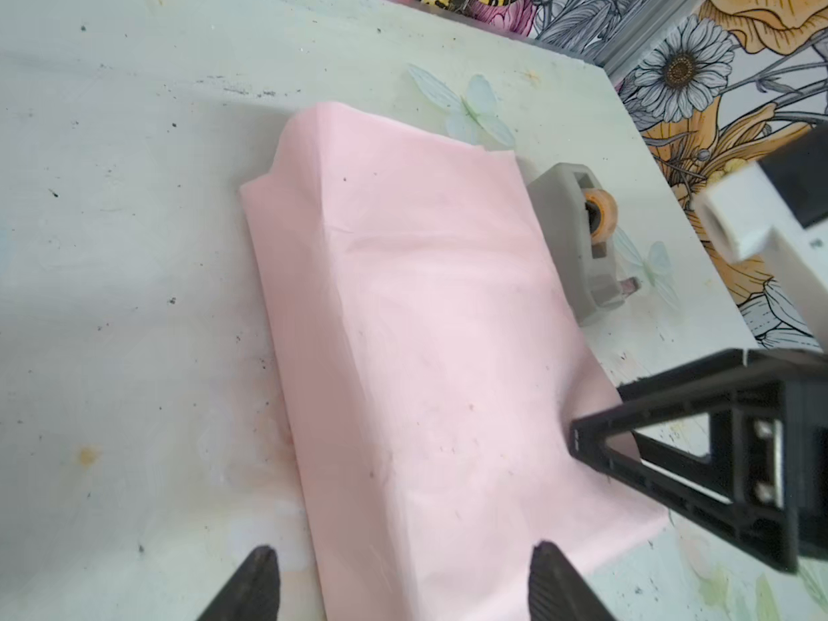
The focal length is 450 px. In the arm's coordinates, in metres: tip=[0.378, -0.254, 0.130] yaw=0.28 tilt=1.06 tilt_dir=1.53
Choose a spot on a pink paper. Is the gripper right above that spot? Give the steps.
Pink paper: pixel (443, 371)
Where the gripper would land: (258, 584)
Offset right in the picture ≈ 0.042 m
Offset up in the picture ≈ 0.067 m
Picture right, in the arm's axes = (cos(yaw), sin(yaw)) = (cos(0.28), sin(0.28)) = (0.961, 0.276)
Picture up, in the arm's axes = (-sin(yaw), cos(yaw)) = (-0.276, 0.961)
Move = offset right * picture right + offset up * picture up = 0.042 * (0.961, 0.276) + 0.067 * (-0.276, 0.961) = (0.022, 0.076) m
Goal = tip + move = (0.378, -0.254) + (0.022, 0.076) = (0.400, -0.178) m
Length of the move = sqrt(0.022^2 + 0.076^2) = 0.079 m
Lined up (within 0.02 m)? 0.079 >= 0.02, so no
